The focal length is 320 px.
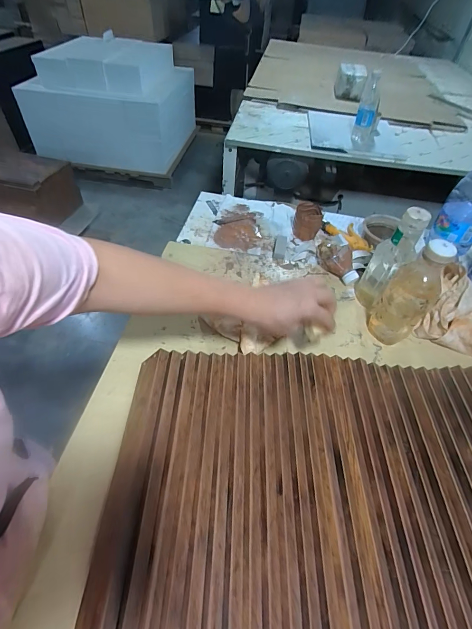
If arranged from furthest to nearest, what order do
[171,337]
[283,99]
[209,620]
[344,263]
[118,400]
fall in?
1. [283,99]
2. [344,263]
3. [171,337]
4. [118,400]
5. [209,620]

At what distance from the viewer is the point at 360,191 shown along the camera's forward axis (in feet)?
5.378

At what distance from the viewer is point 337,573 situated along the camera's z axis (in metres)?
0.334

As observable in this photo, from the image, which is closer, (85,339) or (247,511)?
(247,511)

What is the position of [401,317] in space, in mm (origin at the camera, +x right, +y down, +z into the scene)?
(278, 4, 544)

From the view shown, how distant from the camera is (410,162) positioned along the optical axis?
116.0 centimetres

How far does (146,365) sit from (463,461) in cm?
45.7

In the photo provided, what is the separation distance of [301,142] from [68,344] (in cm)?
148.2

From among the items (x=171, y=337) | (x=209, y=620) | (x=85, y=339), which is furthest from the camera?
(x=85, y=339)

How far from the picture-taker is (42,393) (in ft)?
5.361

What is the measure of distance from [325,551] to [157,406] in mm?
260

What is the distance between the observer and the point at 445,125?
1.411m

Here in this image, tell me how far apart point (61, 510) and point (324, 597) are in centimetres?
32.8

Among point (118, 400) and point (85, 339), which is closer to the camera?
point (118, 400)

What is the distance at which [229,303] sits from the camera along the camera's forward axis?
41.8cm

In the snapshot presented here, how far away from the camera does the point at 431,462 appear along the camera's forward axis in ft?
1.342

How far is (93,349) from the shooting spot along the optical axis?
1749 mm

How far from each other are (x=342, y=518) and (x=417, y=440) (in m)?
0.152

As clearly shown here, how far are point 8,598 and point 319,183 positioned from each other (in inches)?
67.20

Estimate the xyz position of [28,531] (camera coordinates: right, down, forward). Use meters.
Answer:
(-0.225, 0.236, 0.350)

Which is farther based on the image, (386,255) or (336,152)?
(336,152)

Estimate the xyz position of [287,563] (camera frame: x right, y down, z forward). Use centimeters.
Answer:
(5.4, 26.0, 33.6)

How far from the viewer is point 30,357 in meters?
1.587
